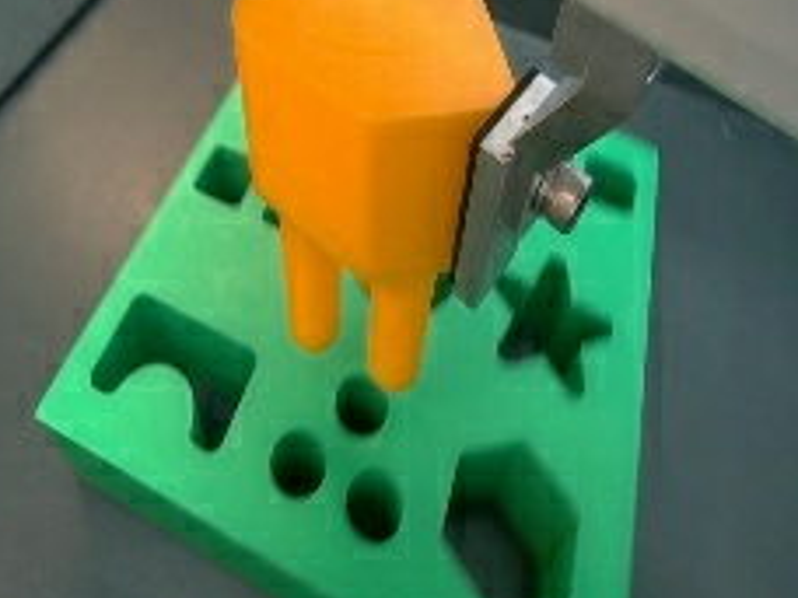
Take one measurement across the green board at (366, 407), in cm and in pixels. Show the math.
Real size ≈ 24.2 cm
Opposite edges: (57, 374), (638, 437)
Size in pixels = √((638 − 57)² + (437 − 374)²) = 584 px
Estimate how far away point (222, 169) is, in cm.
29.4
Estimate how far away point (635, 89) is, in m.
0.087
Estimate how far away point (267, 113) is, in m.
0.129
